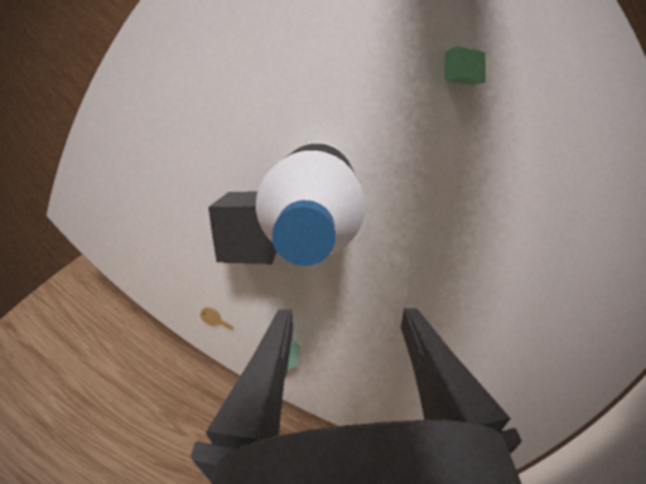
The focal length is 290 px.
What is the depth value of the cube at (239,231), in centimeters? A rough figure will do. 24
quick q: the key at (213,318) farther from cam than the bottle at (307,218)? yes
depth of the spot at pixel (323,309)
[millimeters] 337
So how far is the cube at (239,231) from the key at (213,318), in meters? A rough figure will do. 0.16
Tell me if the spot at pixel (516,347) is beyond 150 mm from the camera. yes
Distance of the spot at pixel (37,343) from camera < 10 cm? no
